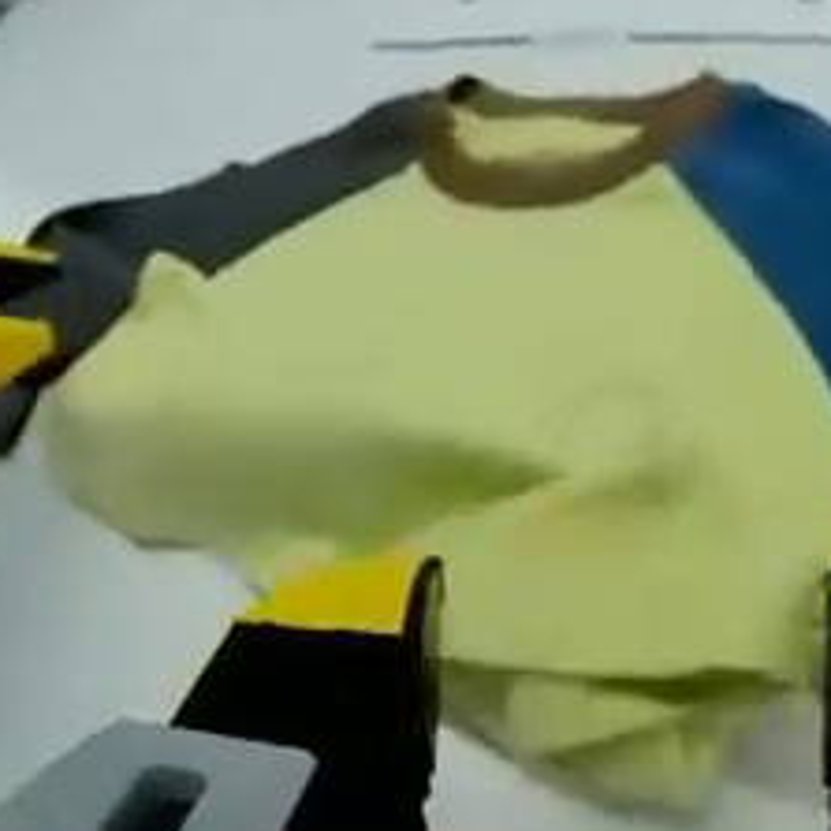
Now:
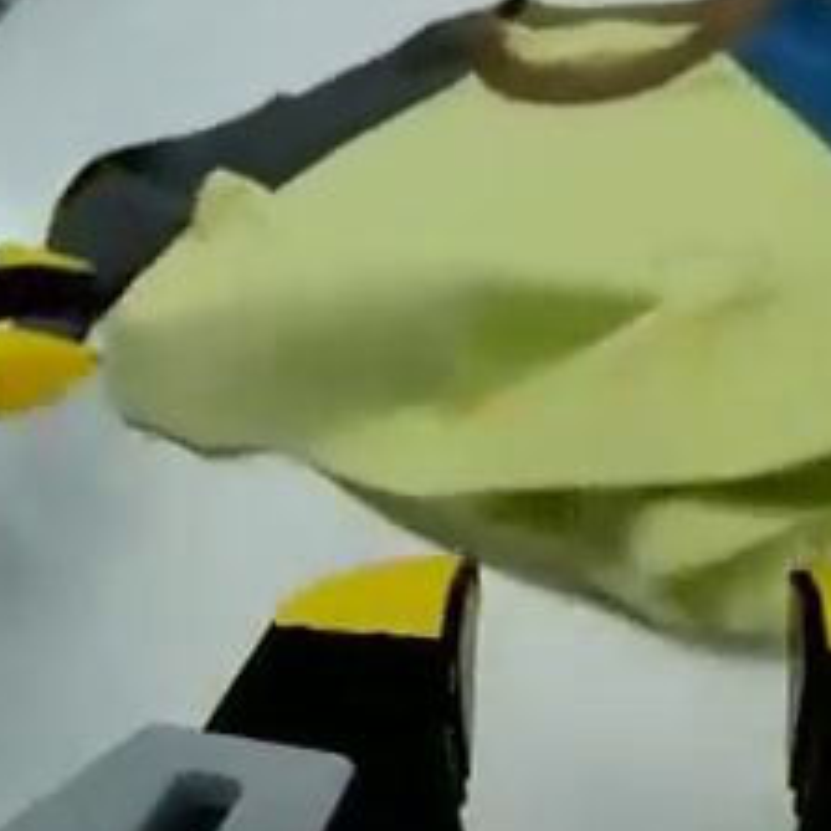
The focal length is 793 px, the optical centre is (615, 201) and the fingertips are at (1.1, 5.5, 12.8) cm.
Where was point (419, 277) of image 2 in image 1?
[345, 392]
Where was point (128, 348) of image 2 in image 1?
[69, 430]
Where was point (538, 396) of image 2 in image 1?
[440, 546]
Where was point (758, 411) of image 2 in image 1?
[658, 599]
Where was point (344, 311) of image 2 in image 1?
[271, 420]
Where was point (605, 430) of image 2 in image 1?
[509, 599]
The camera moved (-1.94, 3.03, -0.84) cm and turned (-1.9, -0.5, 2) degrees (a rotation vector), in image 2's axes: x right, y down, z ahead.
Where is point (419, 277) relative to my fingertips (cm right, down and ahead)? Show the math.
Same point in image 1: (345, 392)
Lens distortion: too large to triangulate
Depth by eye ≈ 19.6 cm
Right of the camera ≈ -5.0 cm
Down from the camera ≈ 1.9 cm
Offset = (right, down, depth) - fingertips = (-5.0, 1.9, 19.6) - (1.1, 5.5, 12.8) = (-6.1, -3.6, 6.8) cm
Would the fingertips close on that exact spot? no
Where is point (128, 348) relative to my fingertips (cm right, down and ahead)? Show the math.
Same point in image 1: (69, 430)
Lens distortion: too large to triangulate
Depth by eye ≈ 25.1 cm
Right of the camera ≈ -18.1 cm
Down from the camera ≈ 5.4 cm
Offset = (right, down, depth) - fingertips = (-18.1, 5.4, 25.1) - (1.1, 5.5, 12.8) = (-19.2, -0.1, 12.3) cm
Would the fingertips close on that exact spot? no
